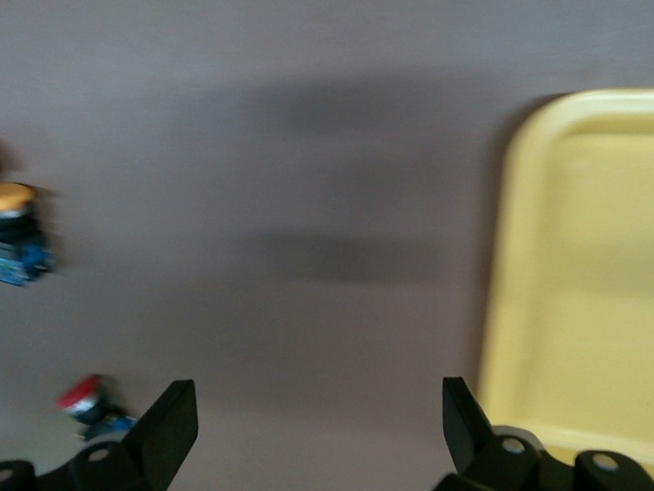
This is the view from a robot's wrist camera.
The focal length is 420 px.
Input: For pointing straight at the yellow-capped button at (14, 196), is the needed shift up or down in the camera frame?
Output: Up
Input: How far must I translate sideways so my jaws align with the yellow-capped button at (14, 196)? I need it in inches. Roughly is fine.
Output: Left 10 inches
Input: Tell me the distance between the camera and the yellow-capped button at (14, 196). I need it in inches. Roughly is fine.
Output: 13 inches
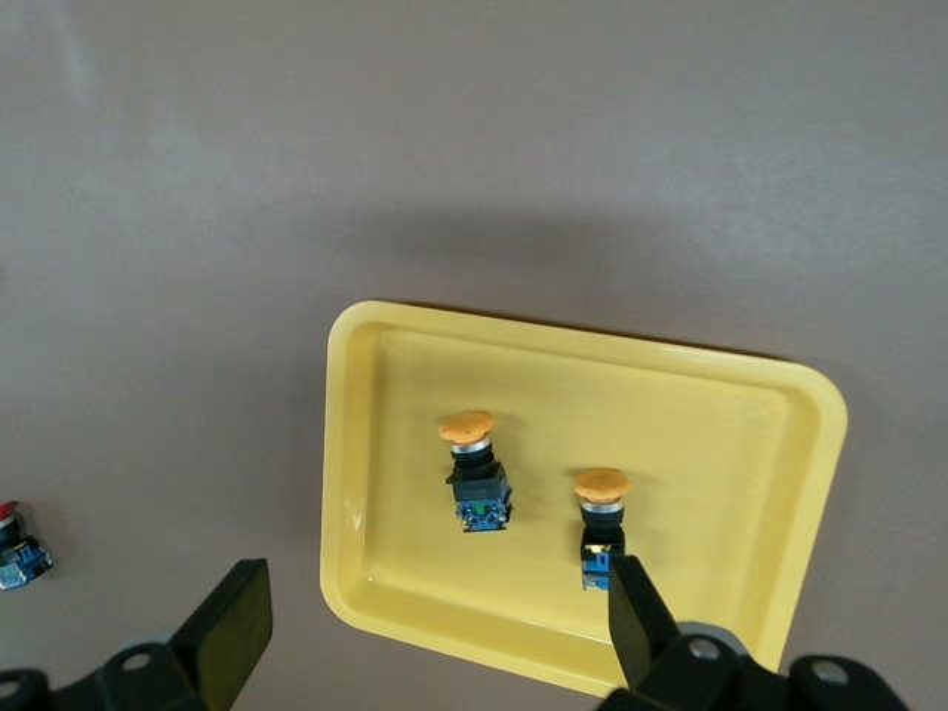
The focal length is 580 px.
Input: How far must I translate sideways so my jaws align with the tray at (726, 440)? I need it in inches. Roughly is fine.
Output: Right 7 inches
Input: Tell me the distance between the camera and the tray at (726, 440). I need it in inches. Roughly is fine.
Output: 15 inches
